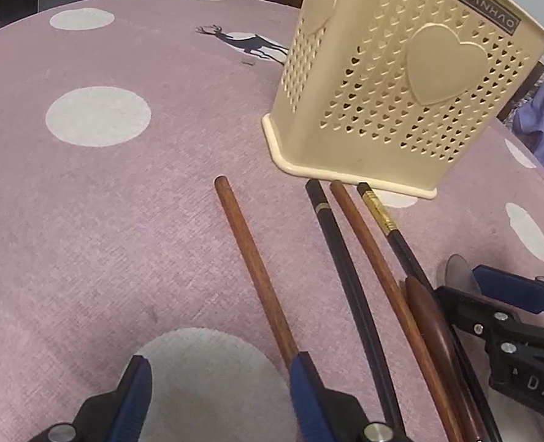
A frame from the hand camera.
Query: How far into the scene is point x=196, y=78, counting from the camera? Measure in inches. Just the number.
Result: 10.8
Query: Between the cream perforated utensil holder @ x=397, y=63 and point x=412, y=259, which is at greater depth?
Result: point x=412, y=259
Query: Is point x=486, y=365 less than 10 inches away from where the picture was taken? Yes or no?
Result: Yes
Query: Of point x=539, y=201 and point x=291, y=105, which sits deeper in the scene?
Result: point x=539, y=201
